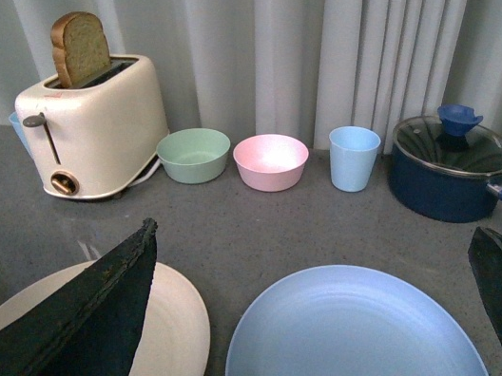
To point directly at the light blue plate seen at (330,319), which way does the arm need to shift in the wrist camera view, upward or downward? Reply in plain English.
Needs to go down.

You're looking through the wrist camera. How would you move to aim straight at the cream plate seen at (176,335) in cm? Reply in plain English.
10.6 centimeters left and 26.2 centimeters down, then it's aligned.

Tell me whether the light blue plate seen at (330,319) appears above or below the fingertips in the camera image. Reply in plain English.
The light blue plate seen at (330,319) appears below the fingertips in the camera image.

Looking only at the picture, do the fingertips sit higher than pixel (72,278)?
Yes.

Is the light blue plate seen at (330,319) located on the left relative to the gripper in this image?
no

